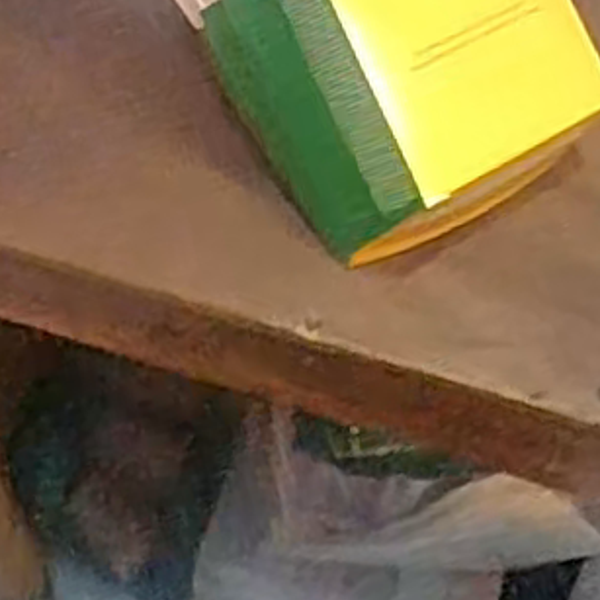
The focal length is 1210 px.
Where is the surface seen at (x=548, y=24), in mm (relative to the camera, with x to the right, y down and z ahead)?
(86, -95, 411)

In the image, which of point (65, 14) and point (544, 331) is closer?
point (544, 331)

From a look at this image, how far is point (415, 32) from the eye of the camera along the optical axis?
395mm

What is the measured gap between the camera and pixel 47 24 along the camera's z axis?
495mm

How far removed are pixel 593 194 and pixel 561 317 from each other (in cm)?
5.9

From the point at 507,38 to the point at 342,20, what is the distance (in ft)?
0.200

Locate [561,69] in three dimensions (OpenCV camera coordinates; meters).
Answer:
(0.091, -0.080, 0.413)

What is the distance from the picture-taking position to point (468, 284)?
0.458m

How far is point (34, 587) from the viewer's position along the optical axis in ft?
3.179

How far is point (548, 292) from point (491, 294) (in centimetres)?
2.1

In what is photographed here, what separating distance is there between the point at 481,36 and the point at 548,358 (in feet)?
0.391

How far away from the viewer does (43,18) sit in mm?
496

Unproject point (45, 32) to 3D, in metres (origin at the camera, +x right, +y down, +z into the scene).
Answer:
(-0.105, -0.111, 0.493)

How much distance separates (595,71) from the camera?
1.365 ft

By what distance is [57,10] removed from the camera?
498mm

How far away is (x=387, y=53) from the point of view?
1.283ft

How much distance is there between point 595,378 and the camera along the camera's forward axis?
1.427 ft

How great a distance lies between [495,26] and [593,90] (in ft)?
0.141

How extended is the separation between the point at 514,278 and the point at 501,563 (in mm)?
442
